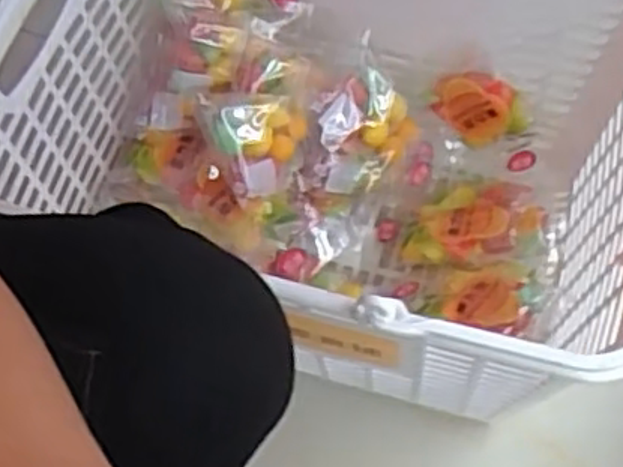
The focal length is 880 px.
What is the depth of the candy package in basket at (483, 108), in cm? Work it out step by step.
Endpoints: (429, 108), (521, 108)
Real span ≈ 7.4 cm
Span in the image = 521 - 429 = 92 px
Distance = focal length · real span / span in the image = 880 · 7.4 / 92 = 70.8 cm
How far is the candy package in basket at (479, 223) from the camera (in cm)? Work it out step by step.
Endpoints: (399, 224), (545, 223)
Real span ≈ 11.3 cm
Span in the image = √((545 - 399)² + (224 - 223)²) = 146 px
Distance = focal length · real span / span in the image = 880 · 11.3 / 146 = 68.1 cm
